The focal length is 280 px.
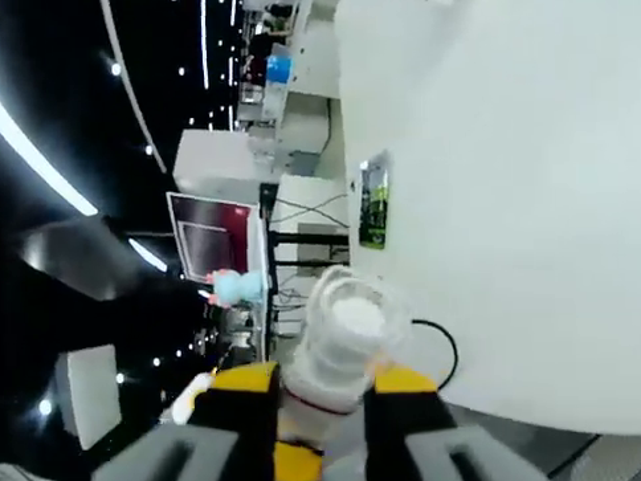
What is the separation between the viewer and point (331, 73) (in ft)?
8.481

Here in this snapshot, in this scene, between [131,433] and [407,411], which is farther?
[131,433]

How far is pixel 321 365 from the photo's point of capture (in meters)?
0.093

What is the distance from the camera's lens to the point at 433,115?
11.31 inches

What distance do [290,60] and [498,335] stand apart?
3.260 m

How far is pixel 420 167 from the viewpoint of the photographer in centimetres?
32.2

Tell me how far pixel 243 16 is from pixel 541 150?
6.472 meters

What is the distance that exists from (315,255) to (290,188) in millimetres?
839

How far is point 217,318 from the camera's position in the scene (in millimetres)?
5155

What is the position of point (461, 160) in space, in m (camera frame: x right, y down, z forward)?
(0.142, -0.080, 0.246)

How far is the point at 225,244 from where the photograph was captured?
724mm

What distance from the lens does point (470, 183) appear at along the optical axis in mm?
233

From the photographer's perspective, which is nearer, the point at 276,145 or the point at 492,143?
the point at 492,143

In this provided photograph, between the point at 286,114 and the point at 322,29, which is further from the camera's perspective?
the point at 286,114

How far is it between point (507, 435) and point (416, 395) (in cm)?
17.5

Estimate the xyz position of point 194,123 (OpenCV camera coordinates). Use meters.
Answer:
(-2.643, -2.444, 5.023)

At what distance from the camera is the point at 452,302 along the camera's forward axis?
9.89 inches

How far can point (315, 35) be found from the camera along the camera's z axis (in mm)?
2128

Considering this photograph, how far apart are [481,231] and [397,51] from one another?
1.086ft

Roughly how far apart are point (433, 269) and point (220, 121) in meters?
5.960

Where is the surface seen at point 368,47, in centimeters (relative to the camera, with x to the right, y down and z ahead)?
(10.2, -40.9, 47.8)

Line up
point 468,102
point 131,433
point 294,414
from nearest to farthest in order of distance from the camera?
point 294,414 → point 468,102 → point 131,433

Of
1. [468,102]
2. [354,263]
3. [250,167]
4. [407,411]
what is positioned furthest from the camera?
[250,167]
